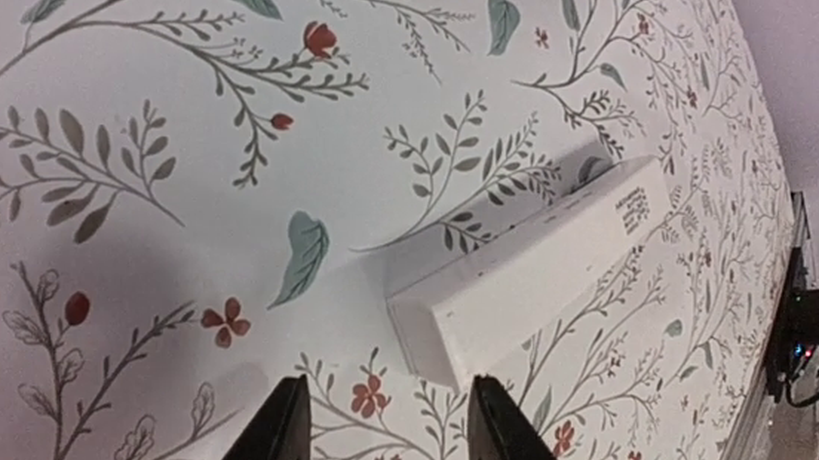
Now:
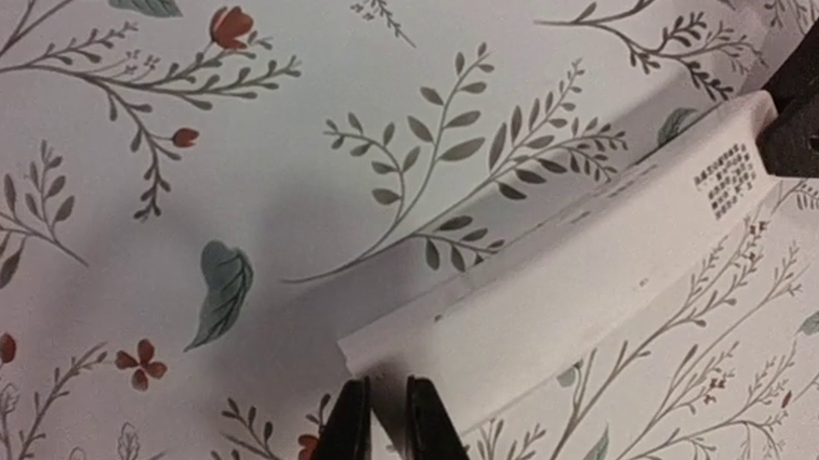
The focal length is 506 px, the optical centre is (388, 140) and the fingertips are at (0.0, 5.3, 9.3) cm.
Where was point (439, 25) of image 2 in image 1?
[456, 71]
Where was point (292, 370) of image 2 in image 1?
[352, 326]
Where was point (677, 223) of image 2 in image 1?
[606, 233]
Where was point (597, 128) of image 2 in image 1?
[544, 162]
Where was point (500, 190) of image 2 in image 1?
[489, 197]
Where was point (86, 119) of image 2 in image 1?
[193, 88]
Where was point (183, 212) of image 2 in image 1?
[276, 185]
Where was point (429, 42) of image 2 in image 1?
[449, 82]
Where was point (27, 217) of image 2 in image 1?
[121, 172]
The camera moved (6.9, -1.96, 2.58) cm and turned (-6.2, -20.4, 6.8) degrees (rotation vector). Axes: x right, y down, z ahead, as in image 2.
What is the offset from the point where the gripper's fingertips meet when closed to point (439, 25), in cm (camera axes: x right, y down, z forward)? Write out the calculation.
Same point in image 1: (456, 71)
Lens distortion: small
Without the rotation = (456, 71) rotated by (6.2, 20.4, -6.8) degrees = (647, -19)
Disparity in x = 647 - 439 = 208 px
Pixels from centre = 647 - 388 = 259 px
Depth = (focal length · move right - pixels from centre · move ahead) / disparity = (506 · 6.9 - 259 · 2.58) / 208 = (3491.4 - 668.22) / 208 = 2823.18 / 208 = 13.6 cm
Right of the camera = (x - centre x) · depth / focal length = (439 - 388) · 13.6 / 506 = 1.4 cm
Down from the camera = (y - centre y) · depth / focal length = (25 - 140) · 13.6 / 506 = -3.1 cm
Offset = (right, down, depth) - fingertips = (1.4, -3.1, 13.6) - (0.0, 5.3, 9.3) = (1.4, -8.4, 4.3) cm
Between the fingers? no
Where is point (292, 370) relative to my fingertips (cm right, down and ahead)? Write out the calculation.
Same point in image 1: (352, 326)
Lens distortion: large, but it mostly cancels out here
Without the rotation = (352, 326) rotated by (6.2, 20.4, -6.8) degrees = (554, 265)
Disparity in x = 554 - 292 = 262 px
Pixels from centre = 554 - 388 = 166 px
Depth = (focal length · move right - pixels from centre · move ahead) / disparity = (506 · 6.9 - 166 · 2.58) / 262 = (3491.4 - 428.28) / 262 = 3063.12 / 262 = 11.7 cm
Right of the camera ≈ -2.4 cm
Down from the camera ≈ 5.8 cm
Offset = (right, down, depth) - fingertips = (-2.4, 5.8, 11.7) - (0.0, 5.3, 9.3) = (-2.4, 0.5, 2.4) cm
Between the fingers? no
